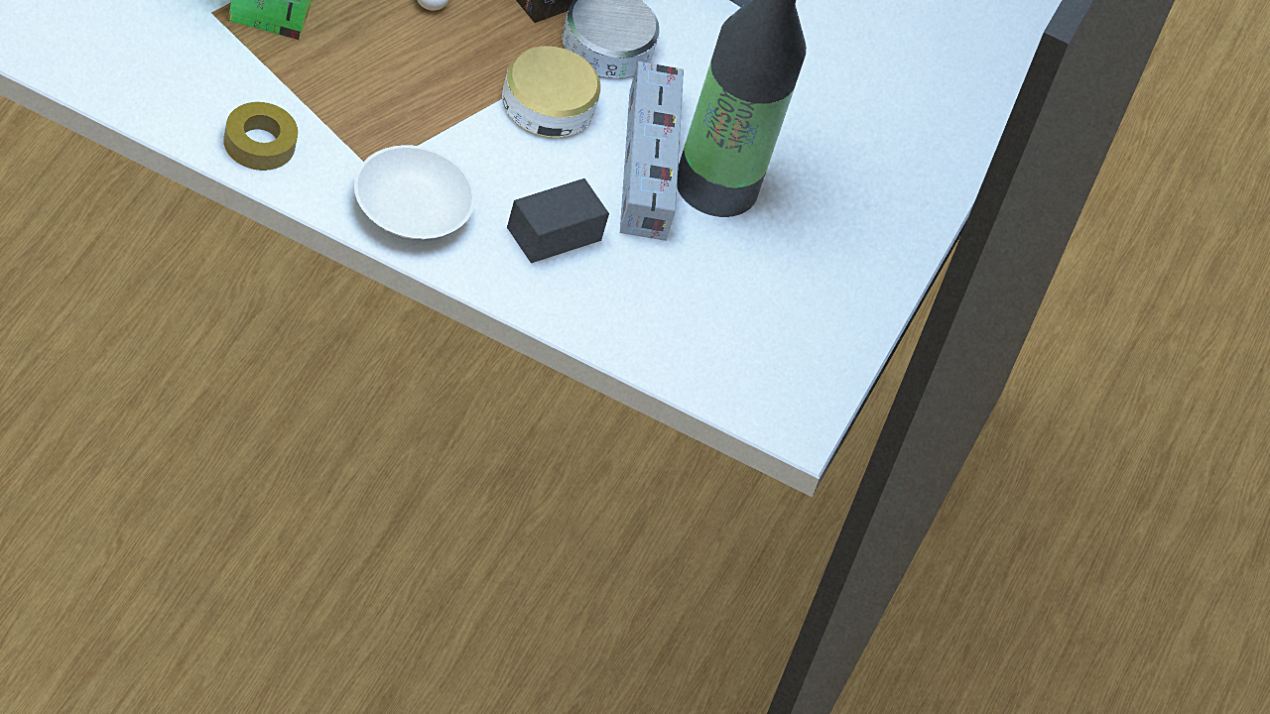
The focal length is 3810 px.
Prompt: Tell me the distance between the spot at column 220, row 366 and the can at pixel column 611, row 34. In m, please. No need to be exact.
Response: About 1.0m apart.

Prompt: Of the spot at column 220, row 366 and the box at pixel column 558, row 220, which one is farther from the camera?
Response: It's the spot at column 220, row 366.

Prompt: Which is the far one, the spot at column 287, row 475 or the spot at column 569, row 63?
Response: I think the spot at column 287, row 475.

